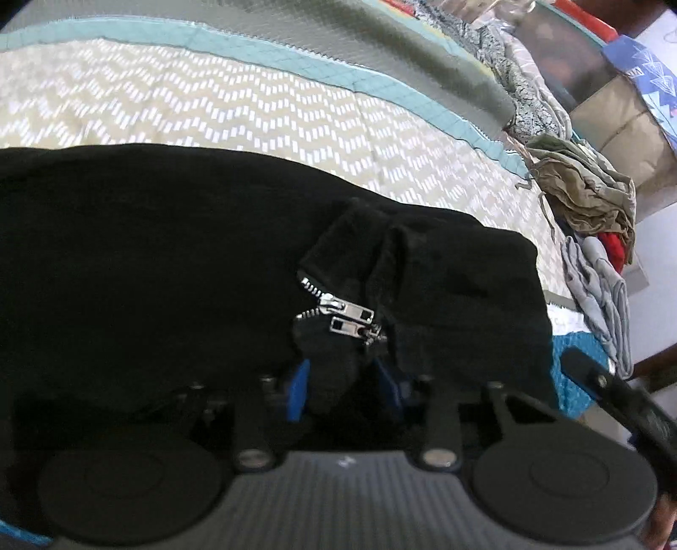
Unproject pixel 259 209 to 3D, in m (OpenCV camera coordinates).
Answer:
(-0.048, -0.043, 0.162)

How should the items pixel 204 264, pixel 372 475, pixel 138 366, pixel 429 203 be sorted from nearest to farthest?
pixel 372 475 → pixel 138 366 → pixel 204 264 → pixel 429 203

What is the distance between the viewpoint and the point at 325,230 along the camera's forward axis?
0.178m

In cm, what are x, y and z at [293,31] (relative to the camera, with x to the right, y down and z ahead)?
(-8.2, -38.8, 34.6)

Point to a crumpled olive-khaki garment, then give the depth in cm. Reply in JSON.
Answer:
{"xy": [588, 191], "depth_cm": 43.2}

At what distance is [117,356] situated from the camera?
0.114m

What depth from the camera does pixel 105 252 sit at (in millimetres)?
117

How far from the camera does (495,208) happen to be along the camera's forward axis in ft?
1.218

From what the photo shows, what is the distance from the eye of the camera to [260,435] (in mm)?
65

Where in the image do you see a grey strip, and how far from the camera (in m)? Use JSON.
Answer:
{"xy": [381, 47], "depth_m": 0.436}

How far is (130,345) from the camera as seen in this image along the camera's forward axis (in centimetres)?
11.9

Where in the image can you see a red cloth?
[616, 250]

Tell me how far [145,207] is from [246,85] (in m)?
0.200

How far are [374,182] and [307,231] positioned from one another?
119 mm

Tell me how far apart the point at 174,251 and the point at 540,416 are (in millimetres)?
162

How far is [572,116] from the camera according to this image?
626 mm

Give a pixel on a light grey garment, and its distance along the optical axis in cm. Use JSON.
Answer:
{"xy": [601, 292], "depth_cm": 37.6}

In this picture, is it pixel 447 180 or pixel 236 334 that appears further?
pixel 447 180

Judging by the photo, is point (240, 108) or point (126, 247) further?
point (240, 108)

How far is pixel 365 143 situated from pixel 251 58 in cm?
18.1

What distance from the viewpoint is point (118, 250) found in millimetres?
120

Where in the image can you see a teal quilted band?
(262,51)
